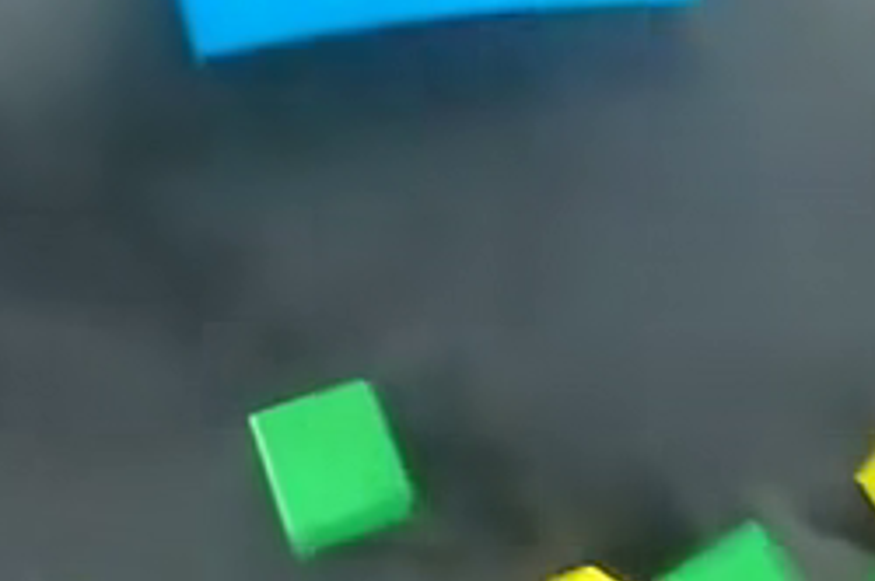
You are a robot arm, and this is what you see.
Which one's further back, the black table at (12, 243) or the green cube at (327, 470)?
The black table
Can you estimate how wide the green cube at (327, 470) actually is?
About 30 millimetres
